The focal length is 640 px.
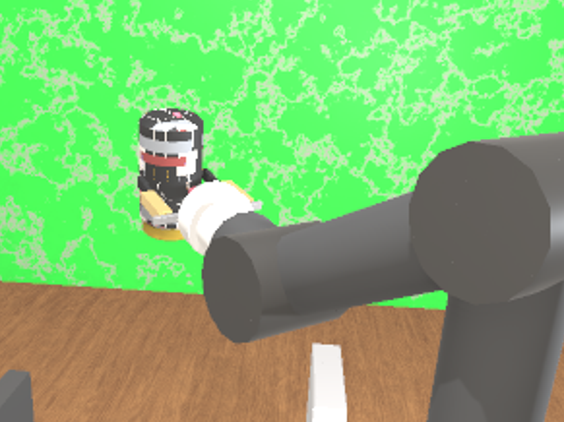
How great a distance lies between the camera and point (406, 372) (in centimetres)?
258.6

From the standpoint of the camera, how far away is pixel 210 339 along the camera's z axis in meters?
2.75

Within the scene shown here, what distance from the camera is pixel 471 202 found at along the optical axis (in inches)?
14.71

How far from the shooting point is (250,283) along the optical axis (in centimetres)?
50.4

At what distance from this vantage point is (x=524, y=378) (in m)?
0.40

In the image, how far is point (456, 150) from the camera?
37.8 centimetres
